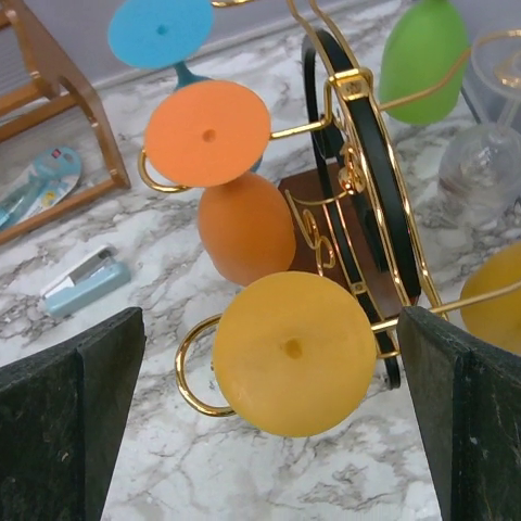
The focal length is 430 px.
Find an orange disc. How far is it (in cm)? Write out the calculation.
Pixel: (207, 132)
Edges: (151, 162), (265, 105)
Span in pixels = sqrt((265 - 151)^2 + (162 - 105)^2) = 127 px
Actual span ≈ 7.3 cm
Distance from the camera = focal length * actual span / span in pixels = 430 * 7.3 / 127 = 24.7 cm
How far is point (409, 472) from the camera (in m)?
0.42
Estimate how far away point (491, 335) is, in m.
0.32
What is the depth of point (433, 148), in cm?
52.7
